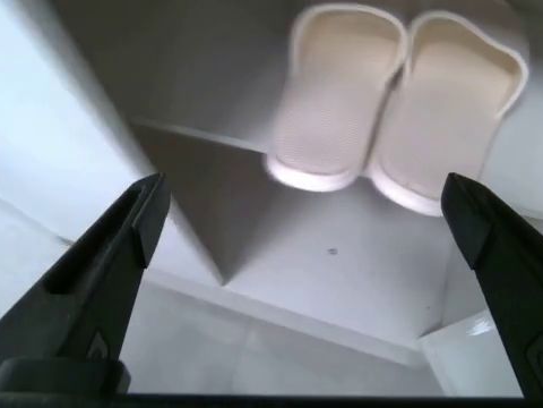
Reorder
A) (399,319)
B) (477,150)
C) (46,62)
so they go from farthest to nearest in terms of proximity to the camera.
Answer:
(399,319) → (477,150) → (46,62)

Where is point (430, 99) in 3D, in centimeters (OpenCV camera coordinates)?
(12.0, -7.9, 27.4)

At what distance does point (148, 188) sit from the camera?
0.116 meters

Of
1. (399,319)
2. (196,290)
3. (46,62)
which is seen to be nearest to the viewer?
(46,62)

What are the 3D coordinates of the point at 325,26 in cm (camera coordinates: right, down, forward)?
(4.3, -14.2, 29.3)

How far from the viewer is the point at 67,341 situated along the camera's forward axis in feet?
0.228

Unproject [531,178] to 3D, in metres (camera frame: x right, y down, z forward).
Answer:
(0.178, -0.017, 0.246)

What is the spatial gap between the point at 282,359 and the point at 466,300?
0.988 feet

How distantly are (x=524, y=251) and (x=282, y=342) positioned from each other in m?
0.533

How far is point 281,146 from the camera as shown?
0.263 meters

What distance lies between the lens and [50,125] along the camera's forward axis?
0.205 meters

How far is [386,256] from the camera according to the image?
18.14 inches

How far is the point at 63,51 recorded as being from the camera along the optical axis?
0.160m

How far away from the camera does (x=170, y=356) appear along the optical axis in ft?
1.920

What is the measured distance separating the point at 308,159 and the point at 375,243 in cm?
25.1

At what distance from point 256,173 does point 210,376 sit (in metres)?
0.317

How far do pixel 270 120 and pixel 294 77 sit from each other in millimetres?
39

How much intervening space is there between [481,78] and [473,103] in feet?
0.078

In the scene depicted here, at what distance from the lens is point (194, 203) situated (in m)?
0.519

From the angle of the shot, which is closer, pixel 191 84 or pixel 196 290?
pixel 191 84

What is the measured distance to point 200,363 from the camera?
577 mm

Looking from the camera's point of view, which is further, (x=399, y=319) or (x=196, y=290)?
(x=196, y=290)
